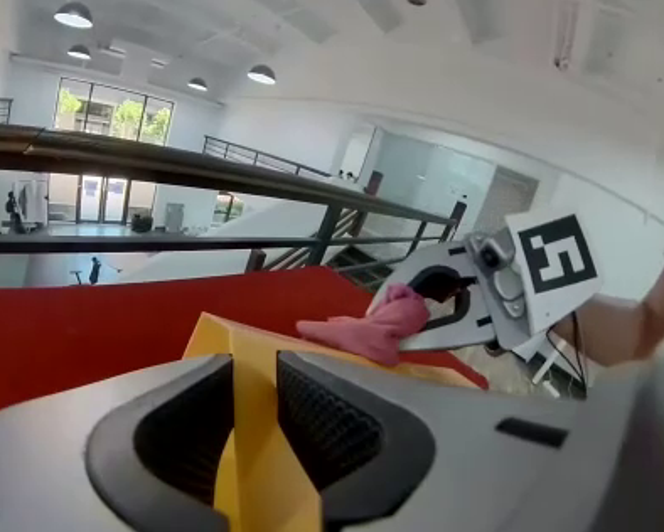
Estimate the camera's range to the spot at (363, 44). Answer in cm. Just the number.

346.8

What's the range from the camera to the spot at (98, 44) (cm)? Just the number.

245.3

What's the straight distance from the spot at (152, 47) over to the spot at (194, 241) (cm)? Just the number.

616.4

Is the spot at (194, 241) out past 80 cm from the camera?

no

